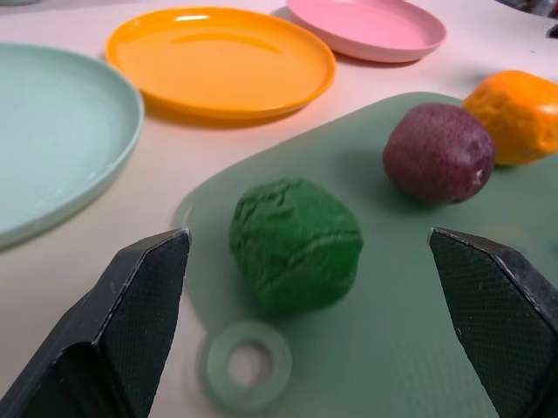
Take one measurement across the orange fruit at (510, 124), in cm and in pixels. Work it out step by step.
Actual span ≈ 6.5 cm
Edges: (510, 70), (510, 165)
Apparent span = 165 − 70 = 95 px
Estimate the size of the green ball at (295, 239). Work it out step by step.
Actual span ≈ 5.6 cm
Edges: (269, 184), (327, 306)
Apparent span = √((327 − 269)² + (306 − 184)²) = 135 px
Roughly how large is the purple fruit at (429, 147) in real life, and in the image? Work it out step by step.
Actual span ≈ 6.0 cm
Edges: (397, 125), (485, 184)
Apparent span = √((485 − 397)² + (184 − 125)²) = 106 px
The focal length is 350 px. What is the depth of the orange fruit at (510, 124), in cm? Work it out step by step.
Depth = focal length × actual span ÷ apparent span = 350 × 6.5 ÷ 95 = 23.9 cm
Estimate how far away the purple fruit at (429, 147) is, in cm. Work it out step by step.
Depth = focal length × actual span ÷ apparent span = 350 × 6.0 ÷ 106 = 19.8 cm
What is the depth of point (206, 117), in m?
0.263
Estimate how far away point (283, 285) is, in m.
0.134
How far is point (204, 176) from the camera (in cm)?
21.8
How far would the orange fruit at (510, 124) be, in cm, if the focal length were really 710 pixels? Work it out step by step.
Depth = focal length × actual span ÷ apparent span = 710 × 6.5 ÷ 95 = 48.6 cm
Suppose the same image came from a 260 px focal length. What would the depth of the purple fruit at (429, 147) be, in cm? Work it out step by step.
Depth = focal length × actual span ÷ apparent span = 260 × 6.0 ÷ 106 = 14.7 cm
